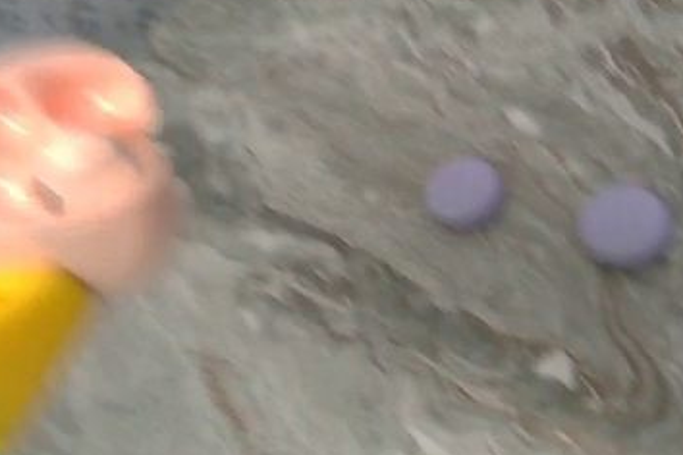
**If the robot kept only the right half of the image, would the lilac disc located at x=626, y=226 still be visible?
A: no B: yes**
B

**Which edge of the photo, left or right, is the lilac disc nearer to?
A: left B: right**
B

